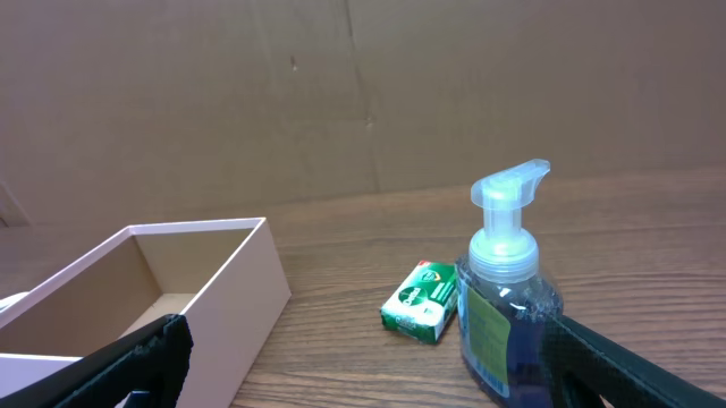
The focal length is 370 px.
Prompt: To close up the packing gap between the gripper and the bottle at pixel (511, 298), which direction should the bottle at pixel (511, 298) be pushed, as seen from the camera, right or left?
Response: left

Prompt: Were the white cap at pixel (503, 247) exchanged with an item placed at the very middle of the picture, in which direction, right or left, would the item be carried?
Response: right

Prompt: If someone denied that the green packet at pixel (420, 307) is nearer the camera than the bottle at pixel (511, 298), would they be right or wrong?
Response: right

Prompt: Does the white cap at pixel (503, 247) fail to be nearer the camera than the green packet at pixel (420, 307)?
Response: no

